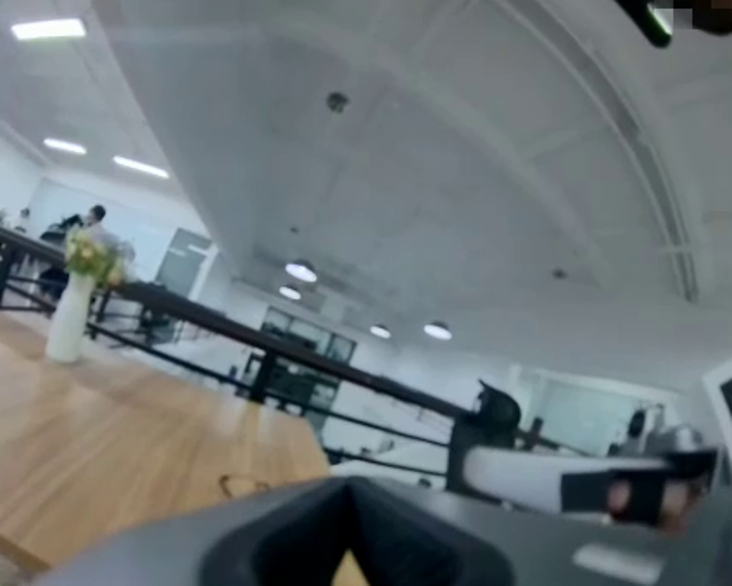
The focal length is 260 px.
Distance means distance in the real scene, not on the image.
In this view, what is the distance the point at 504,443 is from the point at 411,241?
408.9cm

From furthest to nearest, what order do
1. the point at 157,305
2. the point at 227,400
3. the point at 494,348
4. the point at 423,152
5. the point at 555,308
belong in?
1. the point at 494,348
2. the point at 555,308
3. the point at 423,152
4. the point at 157,305
5. the point at 227,400

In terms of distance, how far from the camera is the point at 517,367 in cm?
499.8

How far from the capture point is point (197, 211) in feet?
10.179

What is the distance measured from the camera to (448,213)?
387.1cm

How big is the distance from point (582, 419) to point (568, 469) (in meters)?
5.710

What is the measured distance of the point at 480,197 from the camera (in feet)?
10.995

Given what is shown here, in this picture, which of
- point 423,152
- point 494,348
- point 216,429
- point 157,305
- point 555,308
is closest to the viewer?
point 216,429

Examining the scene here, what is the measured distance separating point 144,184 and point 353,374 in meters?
5.712

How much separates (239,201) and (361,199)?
74.67 inches

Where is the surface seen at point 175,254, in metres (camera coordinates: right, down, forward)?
(-3.446, -0.833, 4.121)

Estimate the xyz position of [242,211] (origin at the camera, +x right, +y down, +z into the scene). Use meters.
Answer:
(-2.028, -1.426, 4.110)

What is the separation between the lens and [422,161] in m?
3.174

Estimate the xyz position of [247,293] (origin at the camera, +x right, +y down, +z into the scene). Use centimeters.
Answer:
(-298.5, -7.2, 624.1)

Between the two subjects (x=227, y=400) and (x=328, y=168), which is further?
(x=328, y=168)

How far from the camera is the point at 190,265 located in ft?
13.865

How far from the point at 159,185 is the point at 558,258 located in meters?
7.050

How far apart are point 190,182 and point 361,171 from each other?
2187mm

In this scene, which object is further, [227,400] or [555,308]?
[555,308]

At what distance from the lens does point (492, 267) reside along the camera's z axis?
4544 millimetres

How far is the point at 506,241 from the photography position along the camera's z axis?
3880mm

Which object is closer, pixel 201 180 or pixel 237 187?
pixel 201 180

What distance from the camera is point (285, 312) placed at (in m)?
6.510
